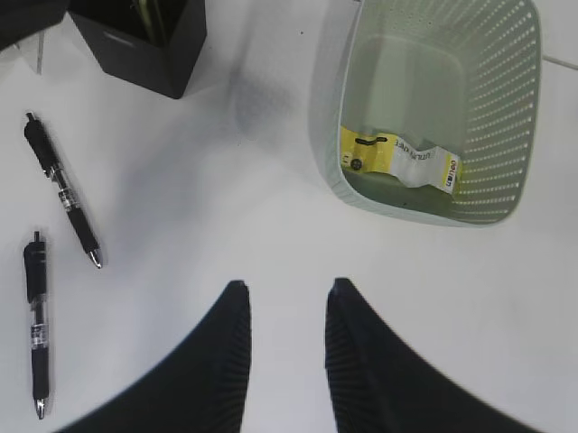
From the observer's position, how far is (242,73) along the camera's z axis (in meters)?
0.42

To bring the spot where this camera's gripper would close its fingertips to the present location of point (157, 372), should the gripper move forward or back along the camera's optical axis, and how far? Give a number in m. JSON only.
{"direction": "back", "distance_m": 0.045}

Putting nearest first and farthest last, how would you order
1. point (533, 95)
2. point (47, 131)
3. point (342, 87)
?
1. point (342, 87)
2. point (533, 95)
3. point (47, 131)

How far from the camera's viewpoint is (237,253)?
0.39 metres

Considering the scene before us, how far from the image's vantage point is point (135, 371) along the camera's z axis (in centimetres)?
36.8

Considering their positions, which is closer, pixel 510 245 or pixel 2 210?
pixel 2 210

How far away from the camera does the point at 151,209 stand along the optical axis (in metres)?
0.39

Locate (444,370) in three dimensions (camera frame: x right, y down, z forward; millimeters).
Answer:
(138, 154, 402)

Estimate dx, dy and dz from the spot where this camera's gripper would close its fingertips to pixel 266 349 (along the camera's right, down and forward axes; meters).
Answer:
(-0.020, 0.104, 0.263)

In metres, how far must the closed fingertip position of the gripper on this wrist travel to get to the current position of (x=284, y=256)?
0.28

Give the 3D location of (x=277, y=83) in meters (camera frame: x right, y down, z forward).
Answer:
(-0.013, -0.111, 0.424)

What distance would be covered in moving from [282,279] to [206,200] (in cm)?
9.8

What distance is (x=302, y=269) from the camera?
0.40 meters

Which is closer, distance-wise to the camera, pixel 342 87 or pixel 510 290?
pixel 342 87

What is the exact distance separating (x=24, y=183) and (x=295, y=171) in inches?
9.16

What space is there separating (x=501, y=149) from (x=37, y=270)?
0.40 m

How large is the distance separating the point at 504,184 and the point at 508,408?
0.678ft

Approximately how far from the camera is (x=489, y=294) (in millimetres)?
418

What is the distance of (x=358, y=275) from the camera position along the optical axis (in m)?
0.40

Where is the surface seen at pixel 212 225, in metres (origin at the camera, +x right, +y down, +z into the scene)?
(-0.070, 0.023, 0.394)

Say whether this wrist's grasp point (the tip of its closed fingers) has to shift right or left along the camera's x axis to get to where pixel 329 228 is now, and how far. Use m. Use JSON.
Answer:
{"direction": "right", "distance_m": 0.036}

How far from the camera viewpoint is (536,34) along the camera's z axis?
1.202ft

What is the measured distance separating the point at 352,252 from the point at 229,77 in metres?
0.20

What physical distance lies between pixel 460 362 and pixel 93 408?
31.6 cm

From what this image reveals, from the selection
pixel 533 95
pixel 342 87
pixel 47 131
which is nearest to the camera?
pixel 342 87

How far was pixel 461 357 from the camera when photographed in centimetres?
40.5
